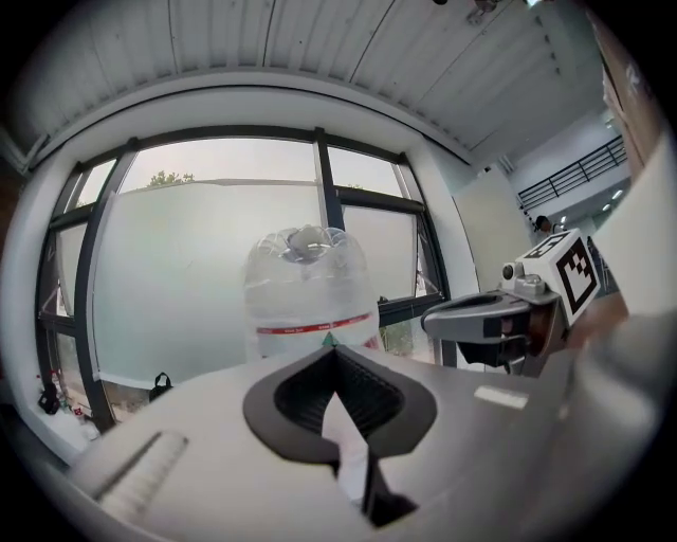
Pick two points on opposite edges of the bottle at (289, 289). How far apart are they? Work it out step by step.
Real size ≈ 21.9 cm
Opposite edges: (243, 294), (371, 283)
Apparent size = √((371 − 243)² + (294 − 283)²) = 128 px
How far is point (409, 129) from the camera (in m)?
1.200
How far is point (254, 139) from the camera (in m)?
1.014
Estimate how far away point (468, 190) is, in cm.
93.8
